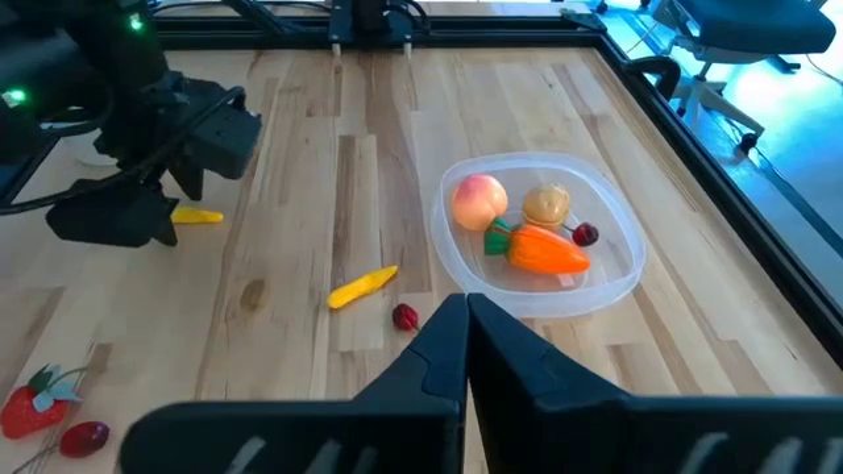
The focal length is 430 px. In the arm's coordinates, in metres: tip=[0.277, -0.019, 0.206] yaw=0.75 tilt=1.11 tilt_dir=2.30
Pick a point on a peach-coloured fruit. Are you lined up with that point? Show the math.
Peach-coloured fruit: pixel (478, 199)
Going straight down, the gripper lands: below the picture
Offset right in the picture ≈ 0.042 m
Offset up in the picture ≈ 0.239 m
Picture right, in the arm's axes = (cos(yaw), sin(yaw)) = (cos(0.75), sin(0.75)) = (0.732, 0.682)
Picture up, in the arm's axes = (-sin(yaw), cos(yaw)) = (-0.682, 0.732)
Move = offset right * picture right + offset up * picture up = 0.042 * (0.732, 0.682) + 0.239 * (-0.682, 0.732) = (-0.132, 0.204) m
New position = tip + move = (0.277, -0.019) + (-0.132, 0.204) = (0.145, 0.185) m
Length of the move = sqrt((-0.132)^2 + 0.204^2) = 0.243 m
Lined up (within 0.02 m)? 0.243 >= 0.02, so no
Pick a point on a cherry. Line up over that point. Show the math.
Cherry: pixel (86, 436)
Going straight down, the gripper lands: below the picture
Offset right in the picture ≈ -0.220 m
Offset up in the picture ≈ 0.031 m
Picture right, in the arm's axes = (cos(yaw), sin(yaw)) = (cos(0.75), sin(0.75)) = (0.732, 0.682)
Picture up, in the arm's axes = (-sin(yaw), cos(yaw)) = (-0.682, 0.732)
Move = offset right * picture right + offset up * picture up = -0.220 * (0.732, 0.682) + 0.031 * (-0.682, 0.732) = (-0.182, -0.127) m
New position = tip + move = (0.277, -0.019) + (-0.182, -0.127) = (0.095, -0.146) m
Length of the move = sqrt((-0.182)^2 + (-0.127)^2) = 0.222 m
Lined up before the move (within 0.02 m)? 0.222 >= 0.02, so no
